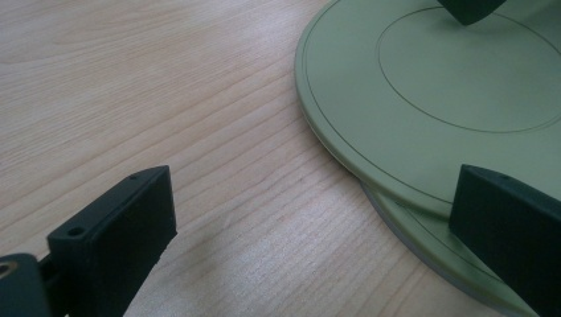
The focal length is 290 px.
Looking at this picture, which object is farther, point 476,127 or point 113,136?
point 113,136

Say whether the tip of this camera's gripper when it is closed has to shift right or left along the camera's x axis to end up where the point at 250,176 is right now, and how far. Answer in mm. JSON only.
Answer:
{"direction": "left", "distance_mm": 23}

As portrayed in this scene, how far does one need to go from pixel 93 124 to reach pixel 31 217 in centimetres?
4.9

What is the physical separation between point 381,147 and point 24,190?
0.494 feet

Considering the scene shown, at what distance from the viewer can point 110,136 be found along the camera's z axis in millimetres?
139

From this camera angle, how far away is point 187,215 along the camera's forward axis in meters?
0.117

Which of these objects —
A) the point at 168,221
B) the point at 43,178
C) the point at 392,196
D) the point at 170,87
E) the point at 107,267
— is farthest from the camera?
the point at 170,87

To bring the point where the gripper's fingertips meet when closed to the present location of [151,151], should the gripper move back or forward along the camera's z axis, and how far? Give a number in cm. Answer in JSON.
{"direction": "forward", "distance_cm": 2.0}

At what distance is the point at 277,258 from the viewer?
107 mm

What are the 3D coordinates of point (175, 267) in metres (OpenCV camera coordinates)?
(-0.039, 0.040, 0.106)

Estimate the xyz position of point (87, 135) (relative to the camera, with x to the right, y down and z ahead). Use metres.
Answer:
(-0.094, -0.011, 0.139)

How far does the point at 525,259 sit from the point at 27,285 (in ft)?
0.328

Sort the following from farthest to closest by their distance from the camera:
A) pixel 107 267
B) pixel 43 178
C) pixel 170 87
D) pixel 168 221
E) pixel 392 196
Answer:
pixel 170 87, pixel 43 178, pixel 392 196, pixel 168 221, pixel 107 267

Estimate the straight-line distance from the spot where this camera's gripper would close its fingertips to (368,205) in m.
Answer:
0.029

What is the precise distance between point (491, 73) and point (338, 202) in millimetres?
93

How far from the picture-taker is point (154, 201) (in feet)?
0.250

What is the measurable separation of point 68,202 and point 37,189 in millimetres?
18

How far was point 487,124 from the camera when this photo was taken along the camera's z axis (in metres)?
0.104

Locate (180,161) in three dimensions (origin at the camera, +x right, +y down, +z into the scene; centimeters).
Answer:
(-4.5, 0.1, 13.0)

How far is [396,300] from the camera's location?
0.098 metres

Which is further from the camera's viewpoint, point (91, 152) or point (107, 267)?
point (91, 152)

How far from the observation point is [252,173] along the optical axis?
0.412ft

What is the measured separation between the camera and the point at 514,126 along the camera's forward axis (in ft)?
0.364

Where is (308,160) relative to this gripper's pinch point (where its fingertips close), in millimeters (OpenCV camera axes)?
(3, -7, 14)

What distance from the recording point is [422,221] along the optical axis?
95 millimetres

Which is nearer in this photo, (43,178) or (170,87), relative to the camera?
(43,178)

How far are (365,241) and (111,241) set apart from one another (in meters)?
0.085
